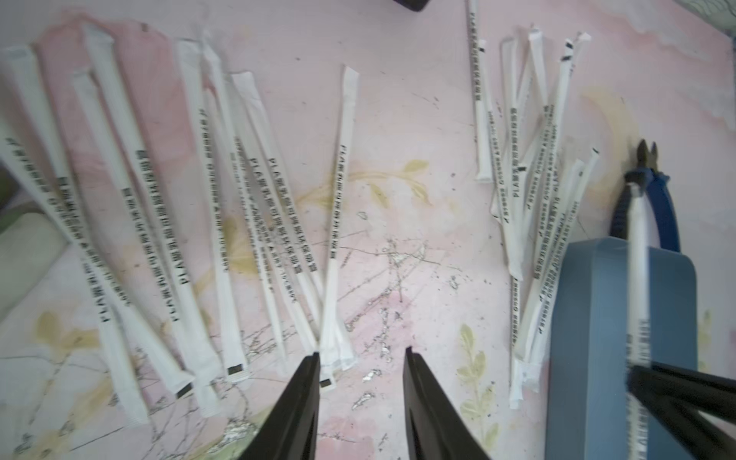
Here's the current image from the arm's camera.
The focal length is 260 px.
I'd like the distance from the camera to the spot at pixel 402,349. (in cm) 23.3
When you look at this picture and think about how far things are from the camera, which would you say is nearer, the spot at pixel 390,386 or the spot at pixel 542,41? spot at pixel 390,386
How big is the depth gap between the spot at pixel 491,76 and the spot at pixel 361,224? (in cm) 5.5
Distance of the spot at pixel 136,332 from the lens? (in cm) 17.5
Does the spot at pixel 65,114 lie beyond 40 cm of the camera? (Y/N) N.
